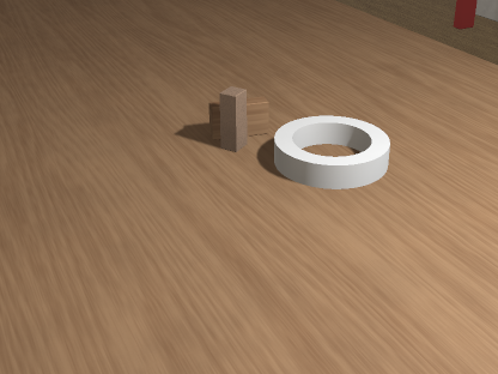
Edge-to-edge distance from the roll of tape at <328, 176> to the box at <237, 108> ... 34 mm
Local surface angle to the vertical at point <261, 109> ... 1°
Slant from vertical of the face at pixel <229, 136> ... 0°
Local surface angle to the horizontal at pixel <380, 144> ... 0°
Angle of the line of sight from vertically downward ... 60°
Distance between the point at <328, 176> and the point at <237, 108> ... 117 mm
